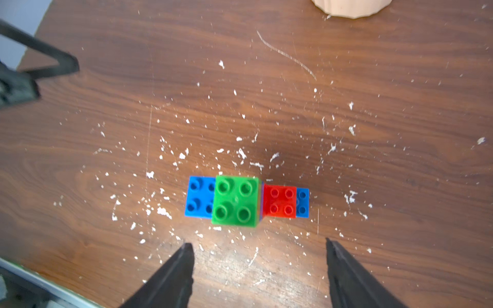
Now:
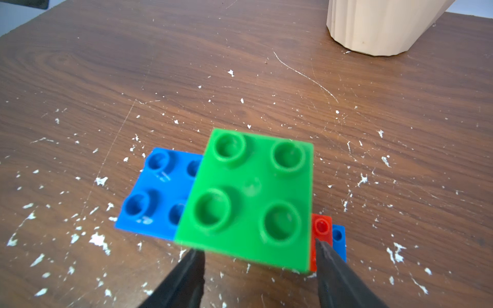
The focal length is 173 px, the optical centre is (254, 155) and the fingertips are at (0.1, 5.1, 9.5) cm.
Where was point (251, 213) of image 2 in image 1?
[234, 211]
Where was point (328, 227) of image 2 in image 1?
[292, 194]
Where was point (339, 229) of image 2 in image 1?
[303, 191]
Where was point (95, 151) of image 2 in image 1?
[138, 154]
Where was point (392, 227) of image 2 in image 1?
[350, 180]
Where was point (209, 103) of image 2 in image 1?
[209, 99]
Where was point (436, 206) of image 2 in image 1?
[385, 161]
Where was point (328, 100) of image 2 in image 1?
[307, 80]
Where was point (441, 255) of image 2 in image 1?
[381, 194]
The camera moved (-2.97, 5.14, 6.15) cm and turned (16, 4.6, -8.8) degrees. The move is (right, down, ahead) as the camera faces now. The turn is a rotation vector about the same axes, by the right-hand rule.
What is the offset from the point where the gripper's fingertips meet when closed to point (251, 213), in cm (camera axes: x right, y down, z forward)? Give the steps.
Same point in image 1: (234, 211)
Lens distortion: small, but non-square pixels can throw off triangulation
Depth by eye ≈ 4.5 cm
Right of the camera = (x - centre x) · depth / focal length = (251 - 254) · 4.5 / 173 = -0.1 cm
Down from the camera = (y - centre y) · depth / focal length = (213 - 155) · 4.5 / 173 = 1.5 cm
From the fingertips = (right, down, depth) - fingertips = (-0.1, 1.5, 4.5) - (0.1, 5.1, 9.5) = (-0.2, -3.6, -5.0) cm
Between the fingers? no
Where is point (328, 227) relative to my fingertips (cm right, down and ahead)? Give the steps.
Same point in image 1: (292, 194)
Lens distortion: small
Corrected for the turn = (292, 194) rotated by (-16, -4.6, 8.8) degrees = (270, 254)
Parallax in x = 270 - 328 = -58 px
Pixels from centre = 270 - 254 = 16 px
Depth = (focal length · move right - pixels from centre · move ahead) / parallax = (173 · (-2.97) - 16 · 6.15) / (-58) = (-513.81 - 98.4) / (-58) = -612.21 / (-58) = 10.6 cm
Right of the camera ≈ 4.5 cm
Down from the camera ≈ 4.1 cm
From the fingertips = (right, down, depth) - fingertips = (4.5, 4.1, 10.6) - (0.1, 5.1, 9.5) = (4.4, -1.0, 1.1) cm
Between the fingers? maybe
